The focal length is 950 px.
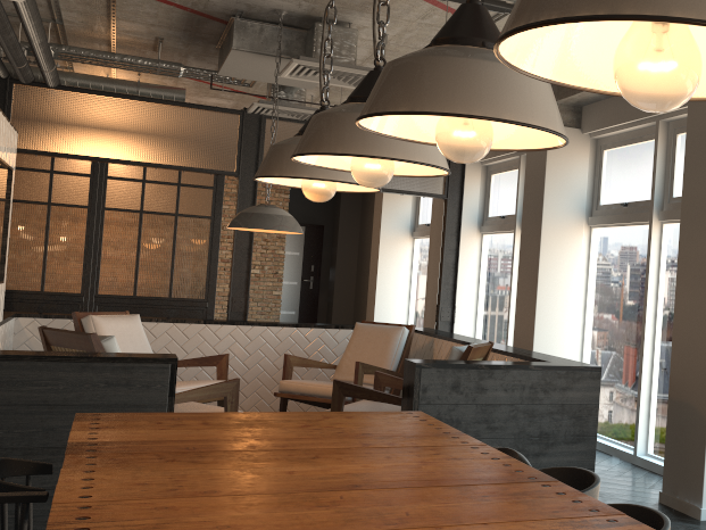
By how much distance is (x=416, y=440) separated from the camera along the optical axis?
10.0 feet

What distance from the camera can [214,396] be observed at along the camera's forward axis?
5928mm

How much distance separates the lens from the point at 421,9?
653cm

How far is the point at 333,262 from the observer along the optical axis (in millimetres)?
16295

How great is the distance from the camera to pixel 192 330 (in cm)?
860

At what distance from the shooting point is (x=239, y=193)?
30.9 ft

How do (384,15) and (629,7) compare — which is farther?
(384,15)

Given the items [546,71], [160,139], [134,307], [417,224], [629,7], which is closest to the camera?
[629,7]

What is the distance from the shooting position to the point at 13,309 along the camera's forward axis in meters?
10.1

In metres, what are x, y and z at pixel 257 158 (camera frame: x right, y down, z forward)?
(-0.83, -0.99, 9.44)

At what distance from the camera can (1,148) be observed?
6534 millimetres

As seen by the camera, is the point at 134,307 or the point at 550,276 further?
the point at 134,307

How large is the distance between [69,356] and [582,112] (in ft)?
15.4

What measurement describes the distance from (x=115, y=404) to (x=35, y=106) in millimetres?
4680

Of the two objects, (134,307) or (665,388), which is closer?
(665,388)

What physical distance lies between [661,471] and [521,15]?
20.0 feet

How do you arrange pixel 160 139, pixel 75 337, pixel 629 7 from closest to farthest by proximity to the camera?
pixel 629 7 < pixel 75 337 < pixel 160 139

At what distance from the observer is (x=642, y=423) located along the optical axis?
681 cm

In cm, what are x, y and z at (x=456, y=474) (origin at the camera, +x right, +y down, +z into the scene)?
(27, 55, 253)

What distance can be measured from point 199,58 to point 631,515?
7416mm

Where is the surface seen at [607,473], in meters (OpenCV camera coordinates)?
(1.75, 1.48, 6.47)

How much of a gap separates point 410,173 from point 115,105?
282 inches

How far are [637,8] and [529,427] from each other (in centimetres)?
493
